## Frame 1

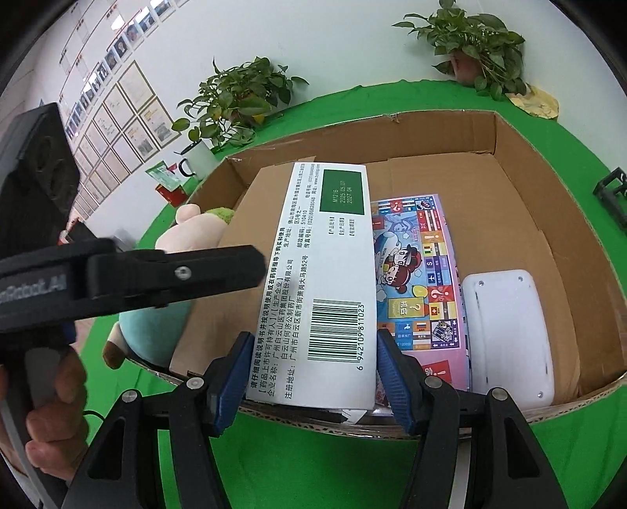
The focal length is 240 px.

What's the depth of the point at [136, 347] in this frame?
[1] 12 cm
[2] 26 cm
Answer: 1
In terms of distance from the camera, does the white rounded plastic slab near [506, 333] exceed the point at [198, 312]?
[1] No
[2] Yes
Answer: 1
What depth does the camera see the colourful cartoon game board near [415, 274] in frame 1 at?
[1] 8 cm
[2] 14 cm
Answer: 2
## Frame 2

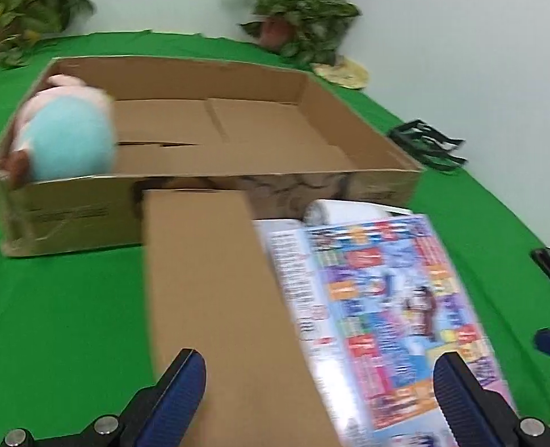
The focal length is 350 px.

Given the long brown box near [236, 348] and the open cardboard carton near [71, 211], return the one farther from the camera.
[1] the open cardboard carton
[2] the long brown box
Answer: 1
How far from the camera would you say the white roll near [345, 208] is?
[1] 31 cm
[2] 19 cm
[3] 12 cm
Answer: 1
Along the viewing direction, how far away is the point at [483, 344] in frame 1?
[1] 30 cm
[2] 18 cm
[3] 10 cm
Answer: 3
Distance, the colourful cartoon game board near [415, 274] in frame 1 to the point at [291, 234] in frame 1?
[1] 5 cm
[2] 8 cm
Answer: 2
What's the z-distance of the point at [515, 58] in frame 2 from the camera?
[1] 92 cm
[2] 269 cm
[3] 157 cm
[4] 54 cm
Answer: 4
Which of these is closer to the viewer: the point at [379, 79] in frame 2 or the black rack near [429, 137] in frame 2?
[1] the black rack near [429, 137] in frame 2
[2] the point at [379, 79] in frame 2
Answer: 1
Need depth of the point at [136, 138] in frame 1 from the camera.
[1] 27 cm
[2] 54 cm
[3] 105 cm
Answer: 3
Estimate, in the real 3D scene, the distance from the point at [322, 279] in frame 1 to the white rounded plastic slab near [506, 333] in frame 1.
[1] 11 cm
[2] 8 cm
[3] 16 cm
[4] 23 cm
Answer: 1
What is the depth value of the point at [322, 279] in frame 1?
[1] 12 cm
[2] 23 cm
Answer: 1
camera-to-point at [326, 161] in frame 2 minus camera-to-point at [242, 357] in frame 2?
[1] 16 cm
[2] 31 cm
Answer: 2
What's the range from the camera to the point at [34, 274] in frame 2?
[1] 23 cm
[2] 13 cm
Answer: 1
